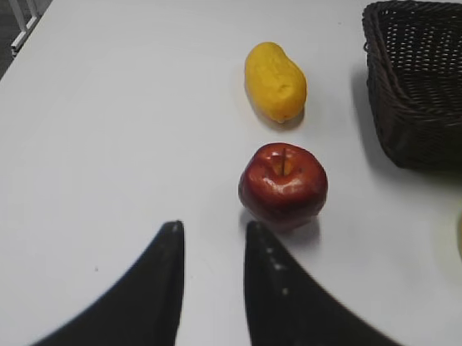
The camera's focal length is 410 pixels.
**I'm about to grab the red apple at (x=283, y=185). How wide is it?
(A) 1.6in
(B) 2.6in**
(B)

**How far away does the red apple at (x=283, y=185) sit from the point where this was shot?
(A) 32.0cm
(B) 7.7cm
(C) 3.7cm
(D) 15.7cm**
(A)

